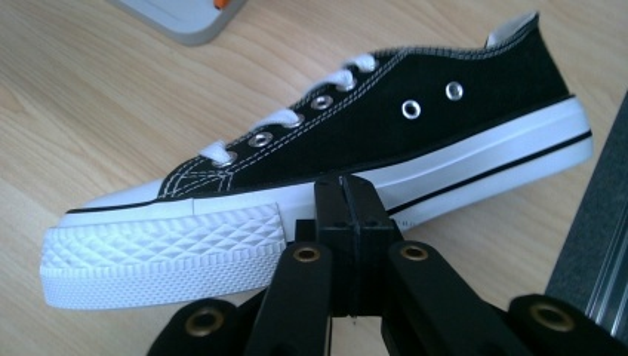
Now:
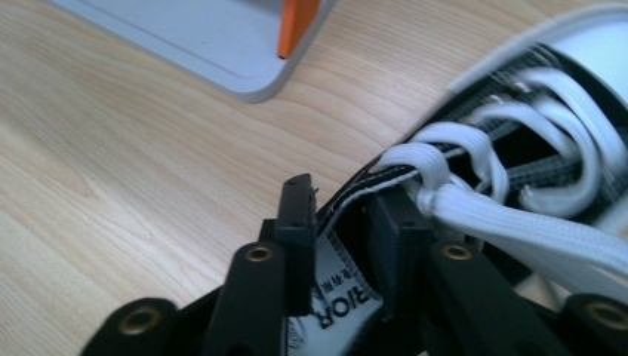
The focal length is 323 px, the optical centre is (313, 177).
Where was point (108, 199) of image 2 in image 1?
[41, 117]
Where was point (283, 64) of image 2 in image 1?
[218, 14]
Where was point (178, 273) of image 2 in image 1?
[106, 183]
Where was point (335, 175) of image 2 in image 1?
[256, 110]
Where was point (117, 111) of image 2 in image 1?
[57, 40]
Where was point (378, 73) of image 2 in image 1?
[299, 33]
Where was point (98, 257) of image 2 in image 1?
[25, 167]
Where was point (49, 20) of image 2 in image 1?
out of view
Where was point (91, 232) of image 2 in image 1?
[19, 145]
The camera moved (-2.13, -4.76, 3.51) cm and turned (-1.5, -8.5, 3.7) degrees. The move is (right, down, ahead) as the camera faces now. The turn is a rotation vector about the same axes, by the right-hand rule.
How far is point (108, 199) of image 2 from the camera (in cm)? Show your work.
Match in image 1: (41, 117)
Lens distortion: small
Without the rotation = (41, 117) rotated by (1.5, 8.5, -3.7) degrees = (110, 129)
Shift in y = 129 - 199 = -70 px
Pixels from centre = 129 - 177 = -48 px
Depth = (focal length × move down - pixels from centre × move ahead) / shift = (323 × (-4.76) - (-48) × 3.51) / (-70) = (-1537.48 - (-168.48)) / (-70) = -1369 / (-70) = 19.6 cm
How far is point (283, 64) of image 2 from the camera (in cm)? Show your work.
Match in image 1: (218, 14)
Lens distortion: small
Without the rotation = (218, 14) rotated by (1.5, 8.5, -3.7) degrees = (257, 14)
Shift in y = 14 - 64 = -50 px
Pixels from centre = 14 - 177 = -163 px
Depth = (focal length × move down - pixels from centre × move ahead) / shift = (323 × (-4.76) - (-163) × 3.51) / (-50) = (-1537.48 - (-572.13)) / (-50) = -965.35 / (-50) = 19.3 cm
